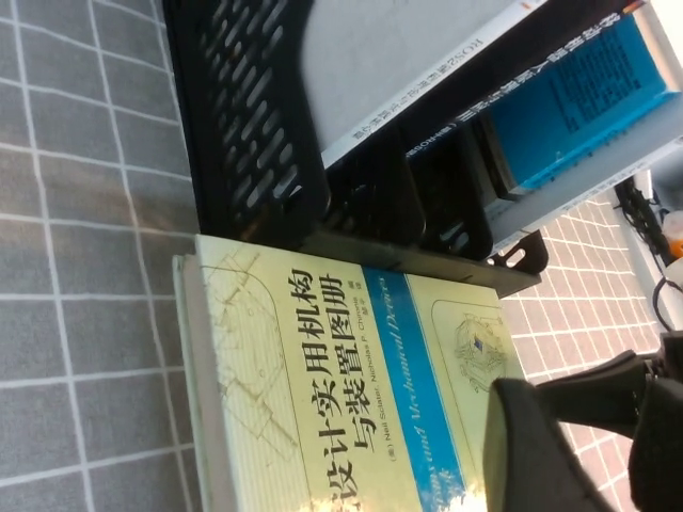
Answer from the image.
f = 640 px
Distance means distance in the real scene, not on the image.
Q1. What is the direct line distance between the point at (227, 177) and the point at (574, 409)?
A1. roughly 28.1 centimetres

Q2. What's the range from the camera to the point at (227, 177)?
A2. roughly 39.0 centimetres

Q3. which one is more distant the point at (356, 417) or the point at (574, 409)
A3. the point at (574, 409)

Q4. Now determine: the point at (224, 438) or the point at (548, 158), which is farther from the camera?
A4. the point at (548, 158)

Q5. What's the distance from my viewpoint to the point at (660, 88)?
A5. roughly 38.5 centimetres

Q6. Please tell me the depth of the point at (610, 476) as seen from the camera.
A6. roughly 65.0 centimetres

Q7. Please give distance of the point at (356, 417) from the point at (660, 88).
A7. roughly 26.4 centimetres

